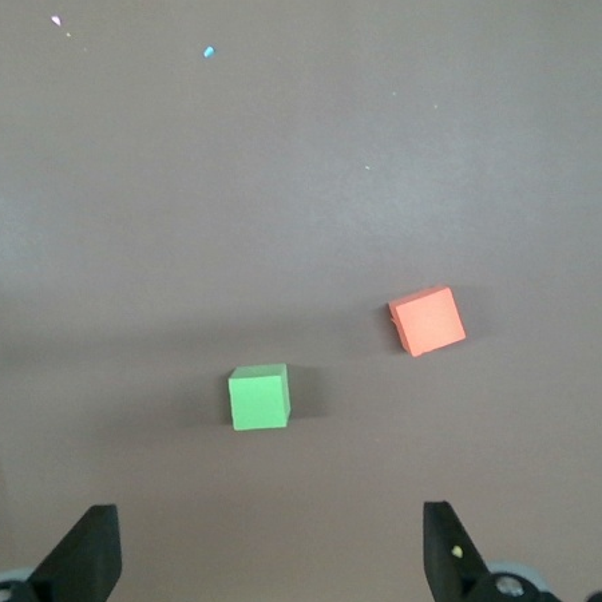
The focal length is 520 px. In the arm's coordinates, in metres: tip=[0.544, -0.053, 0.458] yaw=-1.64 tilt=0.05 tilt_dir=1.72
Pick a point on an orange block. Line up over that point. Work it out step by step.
Orange block: pixel (427, 320)
Spot straight below the gripper: (311, 322)
Gap right in the image ~ 0.127 m
Gap up in the image ~ 0.009 m
Image right, in the arm's axes = (cos(yaw), sin(yaw)) = (cos(-1.64), sin(-1.64)) = (-0.069, -0.998)
Image up, in the arm's axes = (-sin(yaw), cos(yaw)) = (0.998, -0.069)
Move = gap right * image right + gap up * image up = 0.127 * (-0.069, -0.998) + 0.009 * (0.998, -0.069) = (0.000, -0.127) m
Goal = tip + move = (0.544, -0.053) + (0.000, -0.127) = (0.544, -0.180) m
Distance to move = sqrt(0.000**2 + (-0.127)**2) = 0.127 m
Lined up before the move (within 0.02 m)? 0.127 >= 0.02, so no
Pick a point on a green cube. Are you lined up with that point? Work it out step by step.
Green cube: pixel (260, 400)
Spot straight below the gripper: (311, 322)
Gap right in the image ~ -0.058 m
Gap up in the image ~ -0.079 m
Image right, in the arm's axes = (cos(yaw), sin(yaw)) = (cos(-1.64), sin(-1.64)) = (-0.069, -0.998)
Image up, in the arm's axes = (-sin(yaw), cos(yaw)) = (0.998, -0.069)
Move = gap right * image right + gap up * image up = -0.058 * (-0.069, -0.998) + (-0.079) * (0.998, -0.069) = (-0.075, 0.063) m
Goal = tip + move = (0.544, -0.053) + (-0.075, 0.063) = (0.469, 0.010) m
Distance to move = sqrt((-0.075)**2 + 0.063**2) = 0.098 m
Lined up (within 0.02 m)? 0.098 >= 0.02, so no
